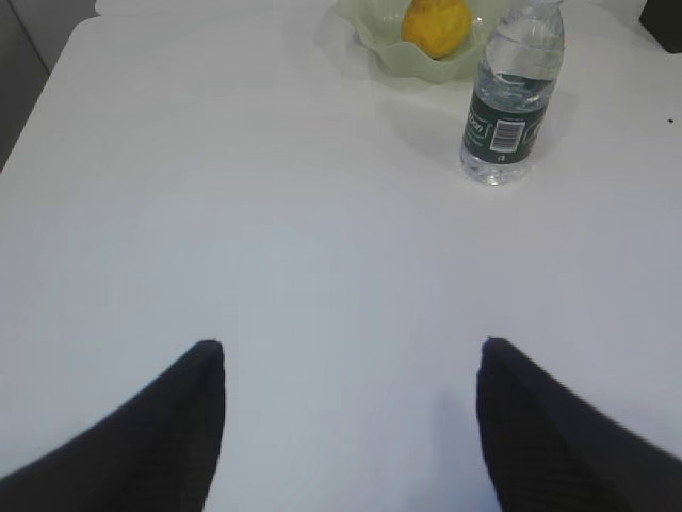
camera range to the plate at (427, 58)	51.4 cm.
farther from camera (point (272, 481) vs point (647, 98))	Point (647, 98).
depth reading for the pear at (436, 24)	53.5 cm.
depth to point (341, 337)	37.1 cm.
